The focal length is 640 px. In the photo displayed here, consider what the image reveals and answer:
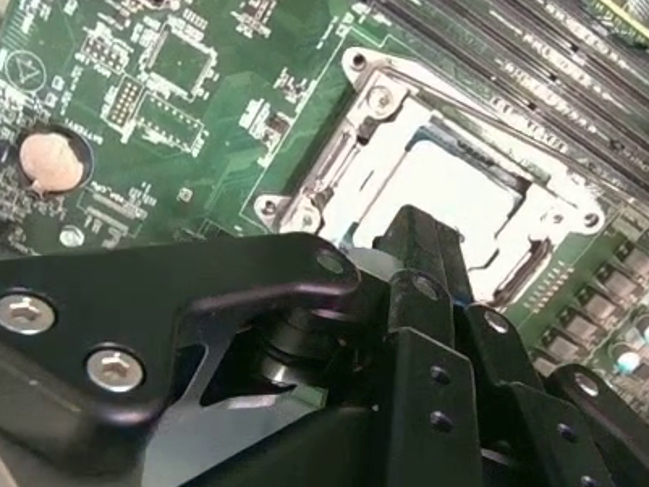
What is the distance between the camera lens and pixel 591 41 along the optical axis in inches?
7.54

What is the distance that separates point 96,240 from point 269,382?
5.76 inches

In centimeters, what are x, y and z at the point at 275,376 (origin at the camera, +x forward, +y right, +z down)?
(10.8, -0.8, 2.2)

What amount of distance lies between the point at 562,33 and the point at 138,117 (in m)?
0.14

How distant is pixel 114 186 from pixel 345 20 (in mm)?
96

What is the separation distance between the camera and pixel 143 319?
0.263 feet

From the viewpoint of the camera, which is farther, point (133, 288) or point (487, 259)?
point (487, 259)

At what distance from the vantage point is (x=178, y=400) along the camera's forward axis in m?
0.10

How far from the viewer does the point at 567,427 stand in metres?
0.09

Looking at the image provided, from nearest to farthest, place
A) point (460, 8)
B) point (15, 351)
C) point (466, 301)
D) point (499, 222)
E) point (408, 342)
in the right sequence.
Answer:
point (15, 351)
point (408, 342)
point (466, 301)
point (460, 8)
point (499, 222)

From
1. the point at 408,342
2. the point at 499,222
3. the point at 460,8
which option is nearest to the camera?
the point at 408,342

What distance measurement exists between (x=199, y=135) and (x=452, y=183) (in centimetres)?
8.4

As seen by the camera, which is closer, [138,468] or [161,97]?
[138,468]

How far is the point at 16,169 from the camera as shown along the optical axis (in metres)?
0.23

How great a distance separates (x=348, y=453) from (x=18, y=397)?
3.8 centimetres

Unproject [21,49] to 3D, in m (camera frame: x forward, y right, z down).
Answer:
(0.210, -0.094, -0.060)

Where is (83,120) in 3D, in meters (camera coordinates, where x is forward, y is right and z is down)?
(0.217, -0.078, -0.040)

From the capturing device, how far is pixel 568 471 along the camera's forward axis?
0.08 meters

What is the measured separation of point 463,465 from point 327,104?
153mm

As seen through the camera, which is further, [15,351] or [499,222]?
[499,222]

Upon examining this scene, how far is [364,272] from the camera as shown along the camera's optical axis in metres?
0.12

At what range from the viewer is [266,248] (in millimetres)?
107

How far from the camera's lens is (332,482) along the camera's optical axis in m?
0.07
